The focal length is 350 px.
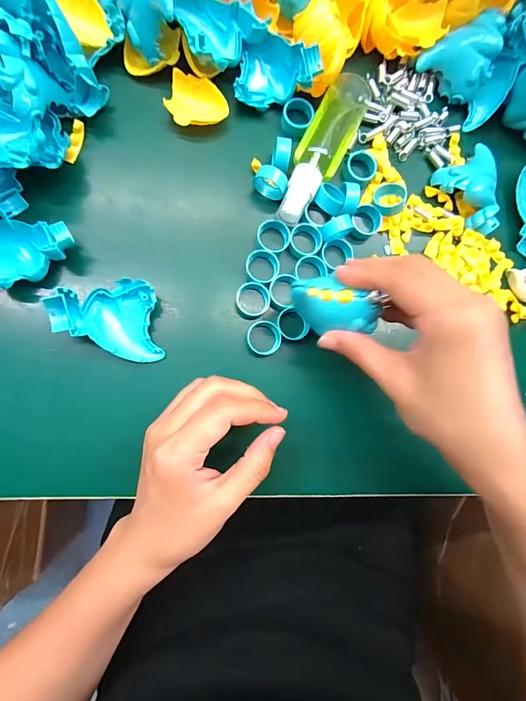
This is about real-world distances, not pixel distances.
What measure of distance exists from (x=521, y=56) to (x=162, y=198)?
1.033ft

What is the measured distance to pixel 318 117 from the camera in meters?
0.274

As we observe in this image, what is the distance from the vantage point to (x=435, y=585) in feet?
1.639

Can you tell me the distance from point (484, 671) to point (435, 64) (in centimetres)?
65.1

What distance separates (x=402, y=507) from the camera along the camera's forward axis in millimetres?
422

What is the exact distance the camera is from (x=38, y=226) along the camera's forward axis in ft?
0.795

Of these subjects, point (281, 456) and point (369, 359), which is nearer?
point (369, 359)

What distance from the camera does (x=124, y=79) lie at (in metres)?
0.275

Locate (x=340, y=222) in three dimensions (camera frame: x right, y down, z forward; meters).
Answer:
(0.059, -0.096, 0.267)

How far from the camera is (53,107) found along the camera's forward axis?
249mm

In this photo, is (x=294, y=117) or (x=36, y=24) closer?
(x=36, y=24)

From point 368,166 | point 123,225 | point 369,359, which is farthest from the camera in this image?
point 368,166

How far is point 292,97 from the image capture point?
286 millimetres

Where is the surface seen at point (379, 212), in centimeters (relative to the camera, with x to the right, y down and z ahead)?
(9.4, -11.1, 28.7)

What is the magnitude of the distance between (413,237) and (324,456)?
8.03 inches

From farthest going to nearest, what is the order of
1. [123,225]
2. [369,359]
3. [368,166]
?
[368,166] > [123,225] > [369,359]

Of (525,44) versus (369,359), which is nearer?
(369,359)

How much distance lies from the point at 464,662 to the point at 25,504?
70.0cm

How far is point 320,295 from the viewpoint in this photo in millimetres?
217

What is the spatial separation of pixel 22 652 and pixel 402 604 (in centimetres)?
34.5

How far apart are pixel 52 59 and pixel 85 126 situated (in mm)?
40

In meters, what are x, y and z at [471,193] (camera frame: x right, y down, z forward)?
(0.167, -0.126, 0.285)

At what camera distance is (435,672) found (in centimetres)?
49.6
